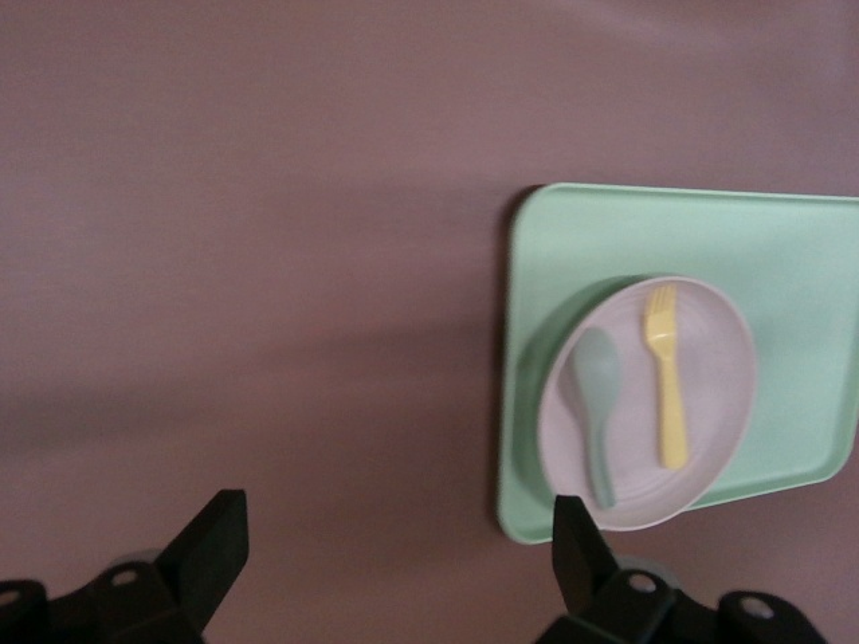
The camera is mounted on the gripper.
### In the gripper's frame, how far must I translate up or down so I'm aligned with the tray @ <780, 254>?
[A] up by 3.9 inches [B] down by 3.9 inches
[A]

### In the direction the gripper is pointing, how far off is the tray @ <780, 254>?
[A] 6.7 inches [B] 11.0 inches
[B]

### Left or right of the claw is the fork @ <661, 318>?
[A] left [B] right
[B]

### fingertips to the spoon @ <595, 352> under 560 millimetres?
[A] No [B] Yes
[B]

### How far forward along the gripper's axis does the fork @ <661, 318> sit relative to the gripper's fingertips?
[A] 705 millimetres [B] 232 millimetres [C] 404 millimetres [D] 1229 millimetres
[B]

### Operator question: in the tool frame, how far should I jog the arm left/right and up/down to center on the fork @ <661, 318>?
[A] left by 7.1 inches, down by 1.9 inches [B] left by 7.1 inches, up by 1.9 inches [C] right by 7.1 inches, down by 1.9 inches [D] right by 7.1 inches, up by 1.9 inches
[D]

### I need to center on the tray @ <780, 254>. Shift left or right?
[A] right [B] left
[A]

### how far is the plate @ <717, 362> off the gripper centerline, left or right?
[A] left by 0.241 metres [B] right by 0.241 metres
[B]

